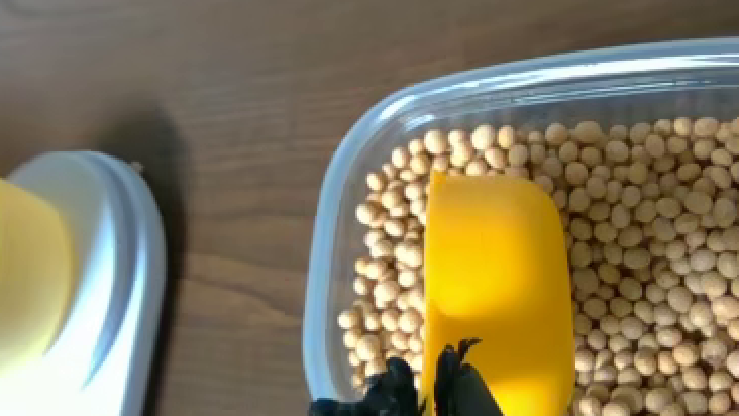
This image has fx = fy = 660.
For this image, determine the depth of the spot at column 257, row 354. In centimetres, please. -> roughly 31.0cm
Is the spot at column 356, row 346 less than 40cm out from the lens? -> yes
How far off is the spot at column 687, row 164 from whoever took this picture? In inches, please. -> roughly 7.0in
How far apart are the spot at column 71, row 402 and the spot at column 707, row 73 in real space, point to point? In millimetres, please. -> roughly 323mm
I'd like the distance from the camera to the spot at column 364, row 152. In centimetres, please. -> roughly 21.1cm
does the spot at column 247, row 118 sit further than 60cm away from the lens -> no
